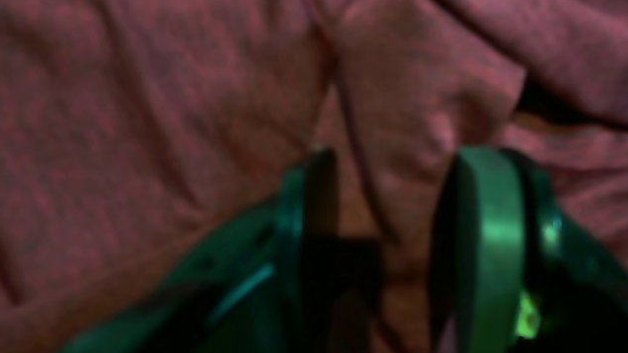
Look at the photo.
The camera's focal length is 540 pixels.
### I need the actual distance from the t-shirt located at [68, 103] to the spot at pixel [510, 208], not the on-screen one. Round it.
5in.

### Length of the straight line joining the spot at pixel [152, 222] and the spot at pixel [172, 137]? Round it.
1in.

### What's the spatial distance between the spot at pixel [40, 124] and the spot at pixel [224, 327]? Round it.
4in.

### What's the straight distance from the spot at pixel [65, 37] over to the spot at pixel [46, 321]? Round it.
3in.

